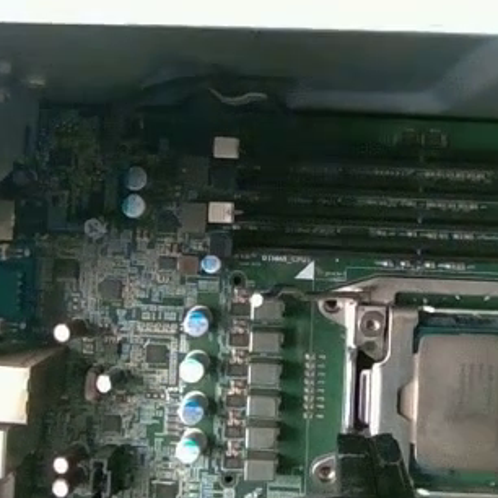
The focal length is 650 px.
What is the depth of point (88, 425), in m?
0.217
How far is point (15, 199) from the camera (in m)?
0.204
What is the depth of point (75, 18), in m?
0.074
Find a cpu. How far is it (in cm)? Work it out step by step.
Pixel: (476, 393)
Edge pixels: (469, 473), (474, 334)
Size in the image = √((474 − 469)² + (473 − 334)²) = 139 px
Real size ≈ 4.5 cm
Depth = focal length × real size ÷ size in the image = 650 × 4.5 ÷ 139 = 21.0 cm
